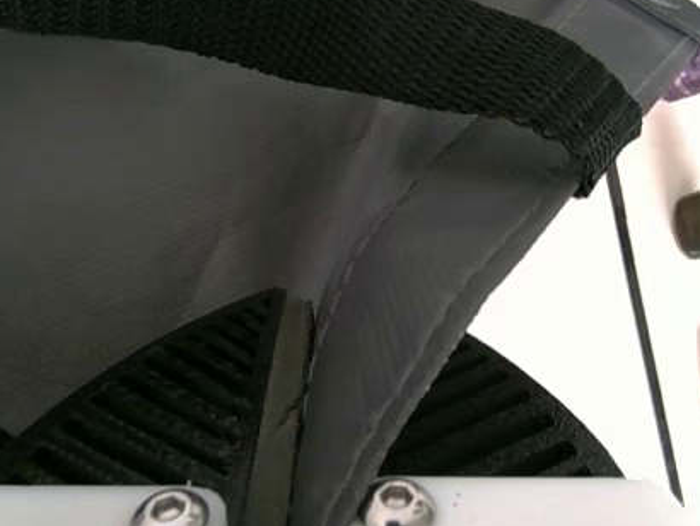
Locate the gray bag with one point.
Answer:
[403,263]

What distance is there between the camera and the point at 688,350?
581 mm

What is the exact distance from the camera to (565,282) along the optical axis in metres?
0.499

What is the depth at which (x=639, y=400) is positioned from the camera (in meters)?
0.533

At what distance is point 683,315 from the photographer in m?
0.582

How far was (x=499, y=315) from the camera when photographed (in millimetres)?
457

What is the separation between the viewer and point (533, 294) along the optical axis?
477mm

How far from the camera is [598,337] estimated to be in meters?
0.513

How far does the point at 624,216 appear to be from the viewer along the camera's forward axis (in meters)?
0.549

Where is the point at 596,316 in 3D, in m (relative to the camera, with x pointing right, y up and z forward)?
(0.193, -0.042, 0.514)

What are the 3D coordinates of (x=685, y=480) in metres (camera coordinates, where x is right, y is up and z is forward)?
(0.285, -0.185, 0.556)
